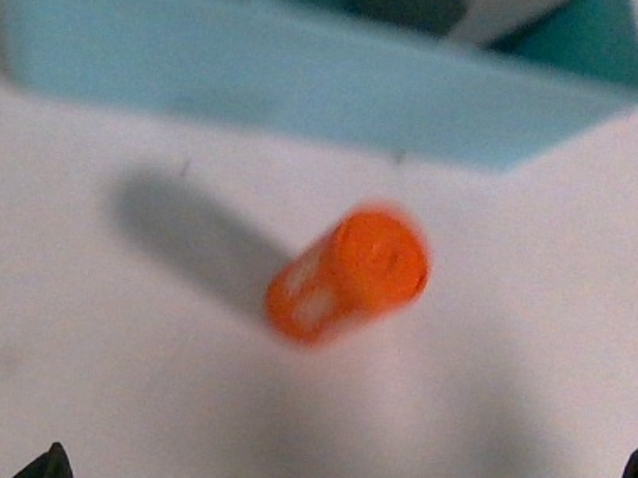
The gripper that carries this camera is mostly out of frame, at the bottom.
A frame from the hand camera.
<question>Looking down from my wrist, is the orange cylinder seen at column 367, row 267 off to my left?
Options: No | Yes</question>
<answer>No</answer>
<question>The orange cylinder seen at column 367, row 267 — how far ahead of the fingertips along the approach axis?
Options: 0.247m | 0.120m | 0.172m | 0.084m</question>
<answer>0.172m</answer>
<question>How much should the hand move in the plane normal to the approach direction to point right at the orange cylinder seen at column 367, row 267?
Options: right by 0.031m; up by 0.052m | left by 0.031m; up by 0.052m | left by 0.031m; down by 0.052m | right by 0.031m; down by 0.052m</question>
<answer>right by 0.031m; down by 0.052m</answer>
